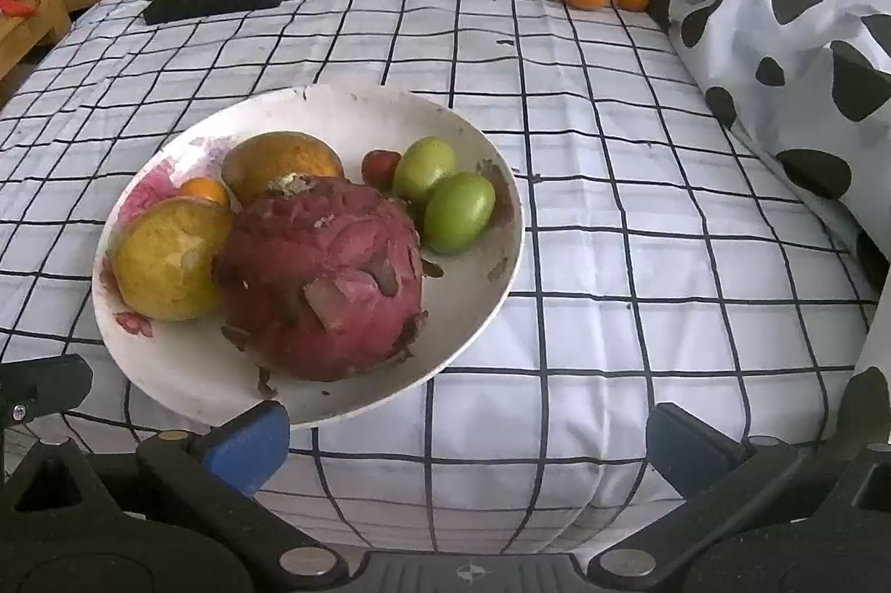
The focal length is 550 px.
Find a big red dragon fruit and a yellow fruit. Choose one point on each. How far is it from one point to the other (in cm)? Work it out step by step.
Big red dragon fruit: at (316, 272), depth ≈ 16.5 cm
Yellow fruit: at (163, 252), depth ≈ 19.1 cm
Difference across the image ≈ 7.4 cm
Depth difference = 19.1 - 16.5 = 2.6 cm
Total distance = sqrt(difference across the image^2 + depth difference^2) = sqrt(7.4^2 + 2.6^2) = 7.8 cm
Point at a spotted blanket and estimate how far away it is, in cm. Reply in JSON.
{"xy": [874, 35], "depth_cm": 29.6}
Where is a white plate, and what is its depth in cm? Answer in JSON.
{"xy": [187, 364], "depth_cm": 20.7}
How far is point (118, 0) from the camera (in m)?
0.452
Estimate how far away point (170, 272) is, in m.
0.193
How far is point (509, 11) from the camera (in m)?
0.418
